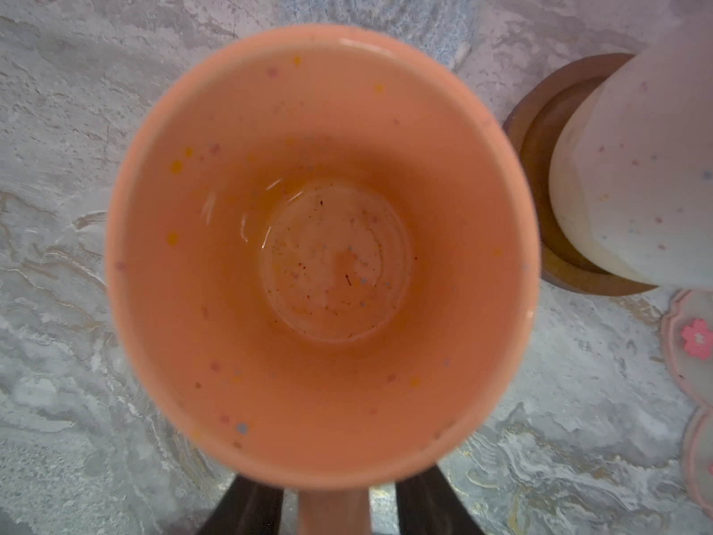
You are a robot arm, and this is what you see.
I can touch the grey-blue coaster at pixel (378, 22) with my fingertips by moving 2.2 cm right, 12.1 cm up and 12.5 cm forward.
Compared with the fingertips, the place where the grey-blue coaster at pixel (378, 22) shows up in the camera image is higher.
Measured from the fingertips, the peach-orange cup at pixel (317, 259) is 7.5 cm away.
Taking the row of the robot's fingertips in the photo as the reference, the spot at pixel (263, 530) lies below it.
